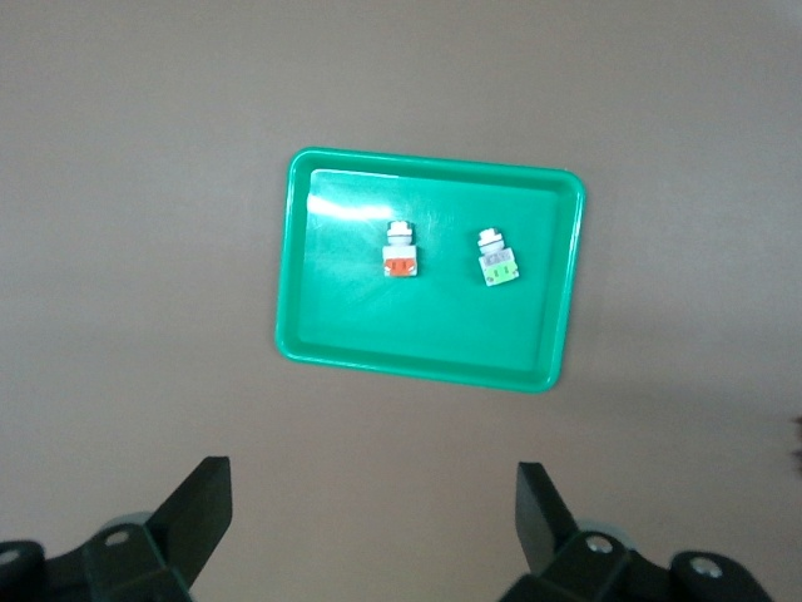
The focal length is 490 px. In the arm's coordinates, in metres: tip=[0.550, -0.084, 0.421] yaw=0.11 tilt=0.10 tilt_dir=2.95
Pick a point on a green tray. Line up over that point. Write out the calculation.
Green tray: at (439, 325)
Going straight down, the gripper lands at: (430, 336)
Gap right in the picture ≈ 0.011 m
Gap up in the picture ≈ 0.014 m
Picture right, in the arm's axes = (cos(yaw), sin(yaw)) = (cos(0.11), sin(0.11)) = (0.994, 0.110)
Picture up, in the arm's axes = (-sin(yaw), cos(yaw)) = (-0.110, 0.994)
Move = gap right × picture right + gap up × picture up = 0.011 × (0.994, 0.110) + 0.014 × (-0.110, 0.994) = (0.009, 0.015) m
Target = tip + move = (0.550, -0.084) + (0.009, 0.015) = (0.559, -0.069) m
Length of the move = √(0.009² + 0.015²) = 0.017 m
Lined up before the move (within 0.02 m)? 0.017 < 0.02, so yes
